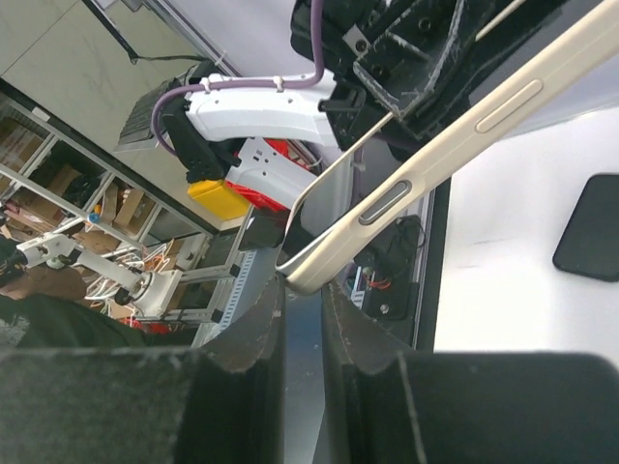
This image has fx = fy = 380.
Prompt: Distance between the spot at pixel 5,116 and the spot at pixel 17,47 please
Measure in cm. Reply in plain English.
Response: It comes to 38.8 cm.

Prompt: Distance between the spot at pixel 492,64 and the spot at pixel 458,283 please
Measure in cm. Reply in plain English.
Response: It comes to 45.6 cm.

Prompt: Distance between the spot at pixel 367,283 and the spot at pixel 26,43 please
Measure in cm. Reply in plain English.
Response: It comes to 247.8 cm.

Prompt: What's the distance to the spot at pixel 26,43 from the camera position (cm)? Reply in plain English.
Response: About 207.8 cm.

